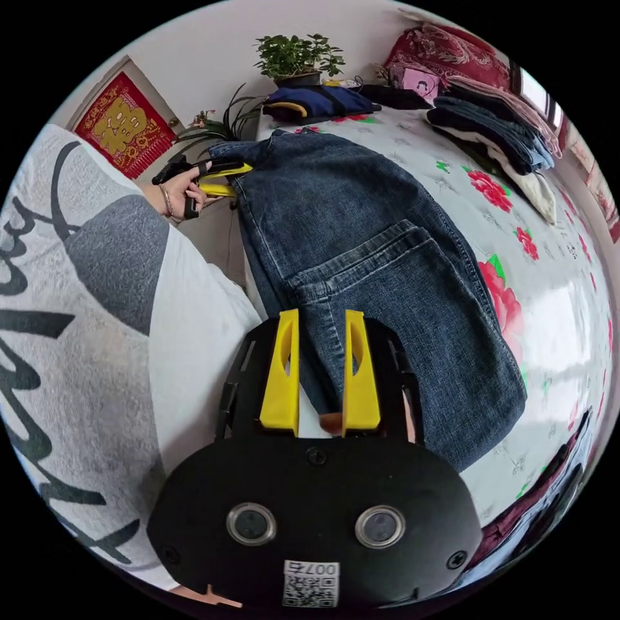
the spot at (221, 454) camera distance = 4.3 centimeters.
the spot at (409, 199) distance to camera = 23.5 centimeters.
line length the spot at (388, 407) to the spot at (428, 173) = 52.1 centimeters.
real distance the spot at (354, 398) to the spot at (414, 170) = 51.4 centimeters.
